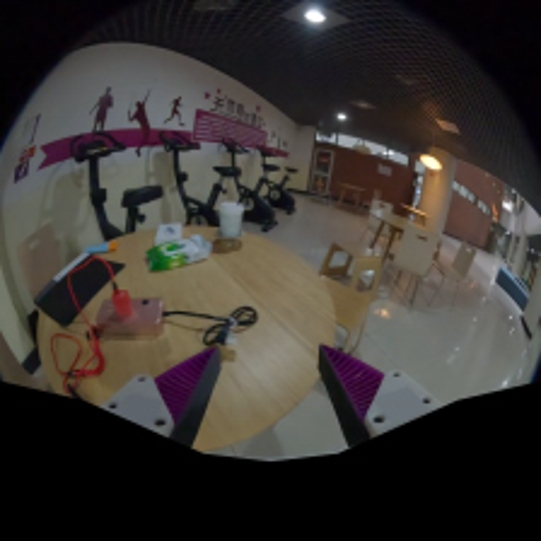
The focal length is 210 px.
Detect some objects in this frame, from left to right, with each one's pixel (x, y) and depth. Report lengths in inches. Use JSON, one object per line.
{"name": "red plug", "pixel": [121, 303], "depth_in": 13.1}
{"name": "pink power bank", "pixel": [146, 320], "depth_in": 13.9}
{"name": "green wet wipes pack", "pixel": [163, 257], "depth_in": 22.6}
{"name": "black exercise bike", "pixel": [204, 213], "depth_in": 83.5}
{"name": "white cup", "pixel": [230, 216], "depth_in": 27.7}
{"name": "black cable", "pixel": [245, 317], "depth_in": 17.3}
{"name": "black exercise bike", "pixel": [257, 211], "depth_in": 129.5}
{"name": "black exercise bike", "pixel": [278, 196], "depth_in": 174.8}
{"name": "beige chair", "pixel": [348, 291], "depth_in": 50.9}
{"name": "beige chair", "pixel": [373, 225], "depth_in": 117.0}
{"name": "beige chair", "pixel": [416, 249], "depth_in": 61.5}

